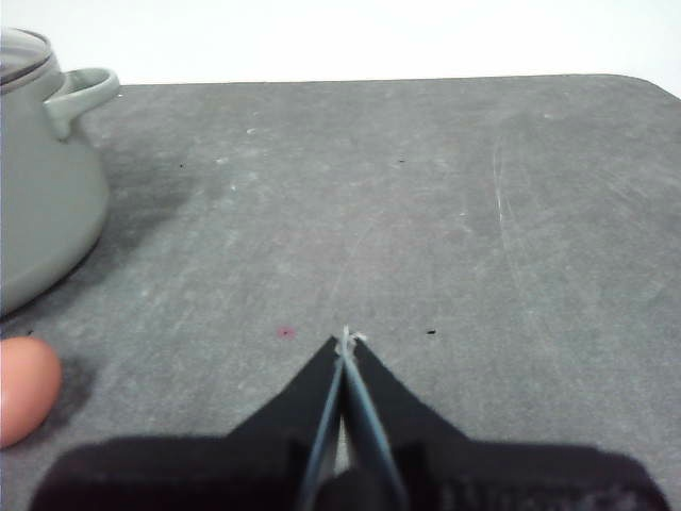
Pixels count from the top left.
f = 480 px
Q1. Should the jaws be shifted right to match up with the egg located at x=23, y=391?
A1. no

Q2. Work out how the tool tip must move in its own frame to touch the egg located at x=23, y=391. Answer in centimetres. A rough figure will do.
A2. left by 15, then down by 7, then forward by 7

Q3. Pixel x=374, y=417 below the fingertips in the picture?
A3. yes

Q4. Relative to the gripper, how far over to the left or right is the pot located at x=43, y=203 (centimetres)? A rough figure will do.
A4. left by 18

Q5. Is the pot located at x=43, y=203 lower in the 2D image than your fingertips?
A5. no

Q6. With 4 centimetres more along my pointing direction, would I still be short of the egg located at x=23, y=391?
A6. yes

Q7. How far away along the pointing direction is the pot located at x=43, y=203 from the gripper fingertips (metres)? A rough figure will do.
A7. 0.17

